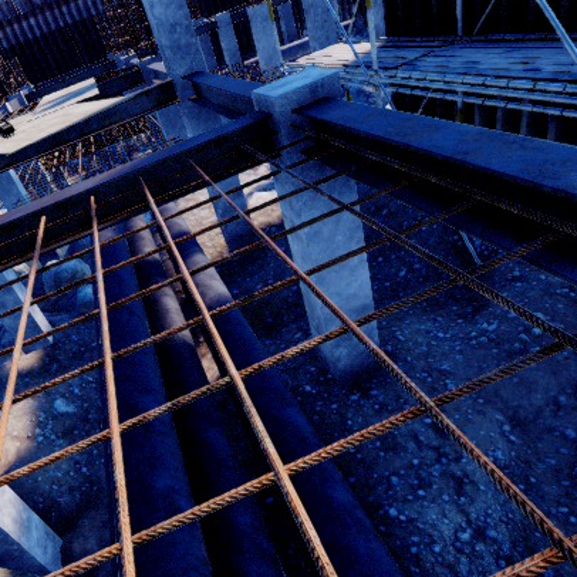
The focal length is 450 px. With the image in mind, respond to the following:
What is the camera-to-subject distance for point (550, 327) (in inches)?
58.0

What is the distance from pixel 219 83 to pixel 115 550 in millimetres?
6241

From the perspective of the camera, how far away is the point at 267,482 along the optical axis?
125 cm

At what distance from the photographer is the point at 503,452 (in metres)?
4.72

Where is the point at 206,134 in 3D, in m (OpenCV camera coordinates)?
(-0.76, -1.38, 4.15)

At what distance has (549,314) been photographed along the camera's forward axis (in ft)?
18.9

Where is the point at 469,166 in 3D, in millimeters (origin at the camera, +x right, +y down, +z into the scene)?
(817, -553, 2299)

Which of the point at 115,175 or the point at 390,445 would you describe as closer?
the point at 115,175

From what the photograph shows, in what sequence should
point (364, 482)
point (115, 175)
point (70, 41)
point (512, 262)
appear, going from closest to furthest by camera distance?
point (115, 175) → point (364, 482) → point (512, 262) → point (70, 41)

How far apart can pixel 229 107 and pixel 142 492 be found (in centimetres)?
513

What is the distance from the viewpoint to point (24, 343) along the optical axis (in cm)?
218

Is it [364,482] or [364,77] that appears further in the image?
[364,77]

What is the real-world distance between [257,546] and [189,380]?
2319 millimetres

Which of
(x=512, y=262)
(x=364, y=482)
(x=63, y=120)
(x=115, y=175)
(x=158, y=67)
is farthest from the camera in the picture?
(x=158, y=67)

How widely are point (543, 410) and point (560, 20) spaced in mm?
4971

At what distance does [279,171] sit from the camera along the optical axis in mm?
3330

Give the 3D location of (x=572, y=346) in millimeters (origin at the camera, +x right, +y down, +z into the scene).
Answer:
(791, 172, 1410)

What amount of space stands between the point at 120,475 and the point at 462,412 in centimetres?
458

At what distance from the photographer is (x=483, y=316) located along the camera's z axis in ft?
20.5

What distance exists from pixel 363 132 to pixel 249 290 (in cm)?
621

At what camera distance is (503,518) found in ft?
13.9

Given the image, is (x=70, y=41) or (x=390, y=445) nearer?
(x=390, y=445)

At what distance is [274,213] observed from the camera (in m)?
10.8
